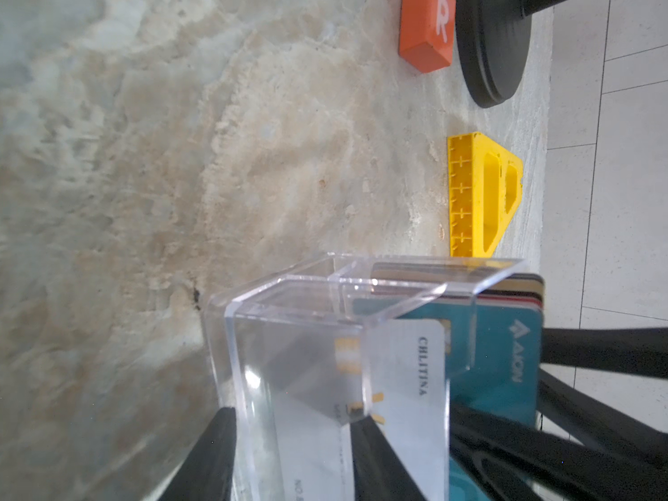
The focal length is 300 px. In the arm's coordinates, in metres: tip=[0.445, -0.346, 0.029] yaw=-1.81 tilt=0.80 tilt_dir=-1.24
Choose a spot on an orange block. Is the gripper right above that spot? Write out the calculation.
Orange block: at (428, 24)
Going straight down, the gripper lands at: (287, 420)
Offset right in the image ≈ 0.106 m
Offset up in the image ≈ 0.157 m
Image right, in the arm's axes = (cos(yaw), sin(yaw)) = (cos(-1.81), sin(-1.81)) = (-0.237, -0.972)
Image up, in the arm's axes = (-sin(yaw), cos(yaw)) = (0.972, -0.237)
Move = offset right · image right + offset up · image up = 0.106 · (-0.237, -0.972) + 0.157 · (0.972, -0.237) = (0.127, -0.140) m
Goal = tip + move = (0.445, -0.346) + (0.127, -0.140) = (0.572, -0.486) m
Distance to move = √(0.127² + (-0.140)²) = 0.189 m
Lined up (within 0.02 m)? 0.189 ≥ 0.02, so no
